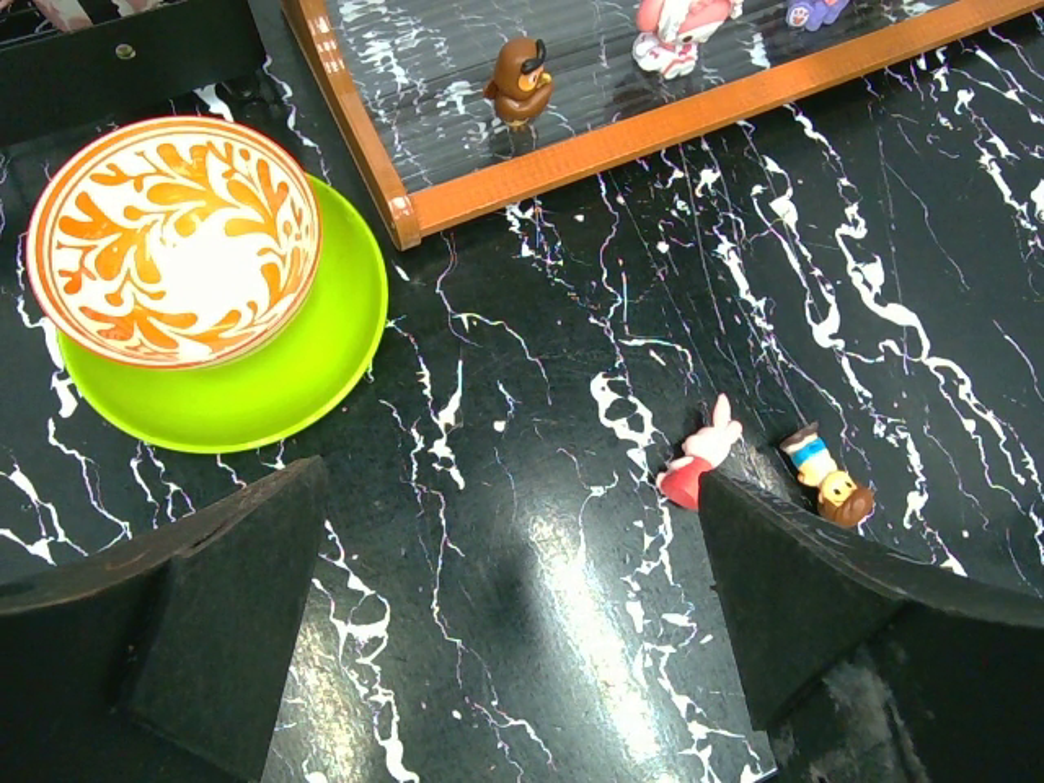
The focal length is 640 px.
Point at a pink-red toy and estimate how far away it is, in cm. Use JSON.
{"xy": [708, 447], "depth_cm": 30.6}
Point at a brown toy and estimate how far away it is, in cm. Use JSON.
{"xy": [519, 90], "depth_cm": 30.5}
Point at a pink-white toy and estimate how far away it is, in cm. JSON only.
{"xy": [676, 25], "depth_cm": 31.3}
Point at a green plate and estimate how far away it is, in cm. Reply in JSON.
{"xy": [245, 403], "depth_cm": 30.1}
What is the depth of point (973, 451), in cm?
33.9
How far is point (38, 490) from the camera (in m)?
0.286
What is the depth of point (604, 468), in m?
0.316
